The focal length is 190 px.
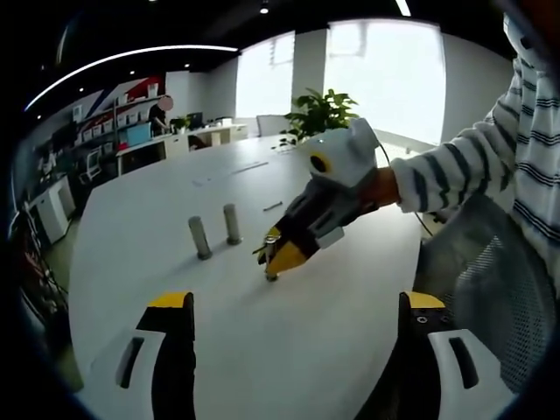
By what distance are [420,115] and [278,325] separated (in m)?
2.585

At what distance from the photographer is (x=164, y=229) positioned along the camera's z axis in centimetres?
30.6

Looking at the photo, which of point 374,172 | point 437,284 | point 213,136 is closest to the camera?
point 374,172

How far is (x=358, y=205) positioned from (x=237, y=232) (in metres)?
0.186

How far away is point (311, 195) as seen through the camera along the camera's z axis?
0.233m

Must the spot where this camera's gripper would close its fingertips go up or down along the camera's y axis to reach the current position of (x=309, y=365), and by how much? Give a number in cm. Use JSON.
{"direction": "down", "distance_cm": 8.9}

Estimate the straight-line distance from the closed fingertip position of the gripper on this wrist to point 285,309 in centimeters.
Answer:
9.5

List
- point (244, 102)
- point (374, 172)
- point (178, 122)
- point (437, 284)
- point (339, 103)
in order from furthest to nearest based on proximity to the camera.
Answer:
point (244, 102)
point (178, 122)
point (339, 103)
point (437, 284)
point (374, 172)

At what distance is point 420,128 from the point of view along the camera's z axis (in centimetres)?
175.4

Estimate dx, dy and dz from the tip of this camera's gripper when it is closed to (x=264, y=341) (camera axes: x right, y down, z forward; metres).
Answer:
(-0.033, 0.073, 0.042)

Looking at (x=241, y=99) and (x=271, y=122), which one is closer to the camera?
(x=271, y=122)

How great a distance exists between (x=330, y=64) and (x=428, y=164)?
2.916 meters

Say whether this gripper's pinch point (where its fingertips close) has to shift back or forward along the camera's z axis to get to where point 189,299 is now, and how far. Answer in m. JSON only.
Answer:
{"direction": "back", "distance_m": 0.024}

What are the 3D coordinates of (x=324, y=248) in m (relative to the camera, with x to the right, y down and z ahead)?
(0.035, 0.038, 0.204)

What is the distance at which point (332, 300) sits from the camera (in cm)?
20.7

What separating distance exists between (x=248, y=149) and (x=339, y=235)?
898 mm

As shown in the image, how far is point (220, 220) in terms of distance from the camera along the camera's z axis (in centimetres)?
34.5

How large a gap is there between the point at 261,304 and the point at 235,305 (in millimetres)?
31

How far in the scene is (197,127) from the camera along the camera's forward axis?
119.88 inches

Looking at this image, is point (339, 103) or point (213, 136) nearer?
point (339, 103)

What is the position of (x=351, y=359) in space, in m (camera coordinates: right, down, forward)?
(0.059, 0.148, 0.139)

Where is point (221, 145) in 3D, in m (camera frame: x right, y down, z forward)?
(-0.457, -0.436, 1.071)

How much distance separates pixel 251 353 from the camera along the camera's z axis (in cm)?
14.4

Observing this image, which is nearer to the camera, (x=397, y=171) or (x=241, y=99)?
(x=397, y=171)

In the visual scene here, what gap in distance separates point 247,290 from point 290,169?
19.80 inches

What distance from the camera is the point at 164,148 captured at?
2.182m

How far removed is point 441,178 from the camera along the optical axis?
19.9 cm
